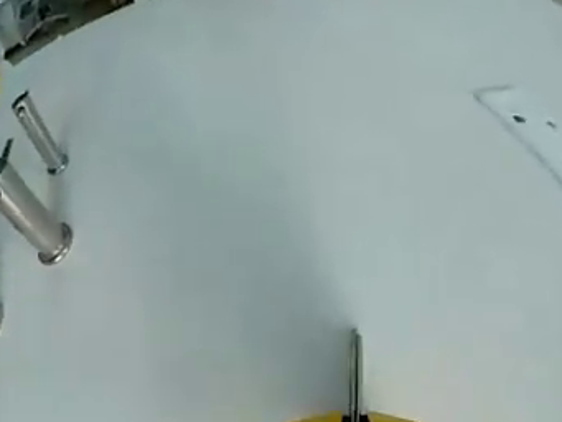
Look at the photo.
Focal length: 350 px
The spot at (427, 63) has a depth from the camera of 26.0 centimeters.
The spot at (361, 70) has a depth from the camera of 25.1 centimeters.
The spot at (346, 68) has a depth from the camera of 25.4 centimeters.
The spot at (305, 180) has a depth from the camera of 18.3 centimeters.
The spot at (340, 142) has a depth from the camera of 20.0 centimeters.
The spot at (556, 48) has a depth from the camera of 31.9 centimeters.
